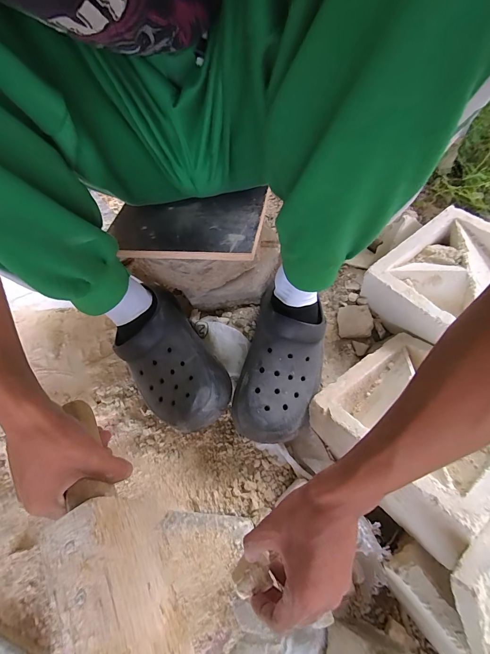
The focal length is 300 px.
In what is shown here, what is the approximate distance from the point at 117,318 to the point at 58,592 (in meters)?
0.299

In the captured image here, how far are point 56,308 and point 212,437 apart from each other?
37.6cm

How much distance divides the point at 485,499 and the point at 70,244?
0.444m

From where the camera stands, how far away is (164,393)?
0.423 metres

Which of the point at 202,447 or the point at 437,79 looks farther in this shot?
the point at 202,447

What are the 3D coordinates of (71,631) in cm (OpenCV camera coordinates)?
(-11.5, 20.1, 20.1)

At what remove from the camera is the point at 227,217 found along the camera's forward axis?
0.467 m

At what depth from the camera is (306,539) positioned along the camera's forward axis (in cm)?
25.4

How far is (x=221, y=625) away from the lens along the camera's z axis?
314mm

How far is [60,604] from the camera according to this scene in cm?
20.9

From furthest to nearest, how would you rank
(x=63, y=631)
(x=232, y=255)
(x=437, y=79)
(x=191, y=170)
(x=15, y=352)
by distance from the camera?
(x=232, y=255)
(x=191, y=170)
(x=15, y=352)
(x=63, y=631)
(x=437, y=79)

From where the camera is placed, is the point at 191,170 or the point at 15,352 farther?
the point at 191,170

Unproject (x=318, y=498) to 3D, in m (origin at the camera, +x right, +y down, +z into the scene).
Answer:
(0.062, 0.145, 0.259)

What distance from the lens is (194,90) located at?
0.944 feet

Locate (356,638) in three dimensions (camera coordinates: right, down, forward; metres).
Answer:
(0.114, 0.318, 0.311)

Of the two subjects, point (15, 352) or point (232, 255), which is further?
point (232, 255)

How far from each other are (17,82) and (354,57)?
0.622 ft

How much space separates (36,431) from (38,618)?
0.255m

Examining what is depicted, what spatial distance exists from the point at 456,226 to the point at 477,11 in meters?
0.451

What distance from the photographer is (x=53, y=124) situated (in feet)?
0.689

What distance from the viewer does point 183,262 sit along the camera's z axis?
459 millimetres

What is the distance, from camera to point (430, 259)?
19.19 inches

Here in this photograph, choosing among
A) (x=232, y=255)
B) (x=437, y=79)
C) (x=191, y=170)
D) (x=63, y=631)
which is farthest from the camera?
(x=232, y=255)
